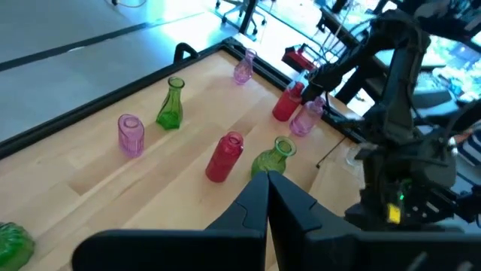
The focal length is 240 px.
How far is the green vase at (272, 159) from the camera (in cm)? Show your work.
Real size ≈ 6.0 cm
Edge pixels: (264, 151), (283, 170)
Size in the image = √((283 − 264)² + (170 − 151)²) = 27 px
Distance from the camera = focal length × real size / size in the image = 240 × 6.0 / 27 = 53.3 cm
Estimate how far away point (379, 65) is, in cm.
101.0
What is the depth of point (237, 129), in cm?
67.5
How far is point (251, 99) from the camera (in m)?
0.778
